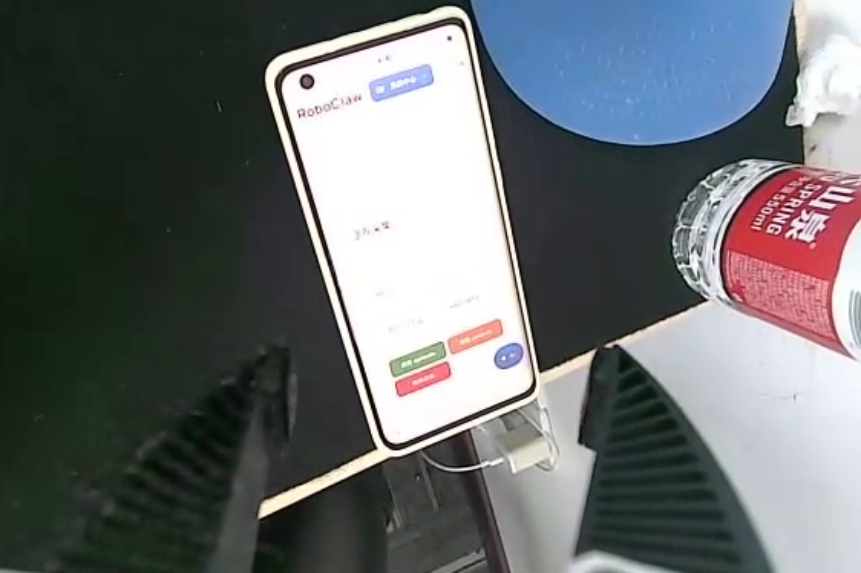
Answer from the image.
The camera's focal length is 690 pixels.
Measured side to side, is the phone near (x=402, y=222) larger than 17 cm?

no

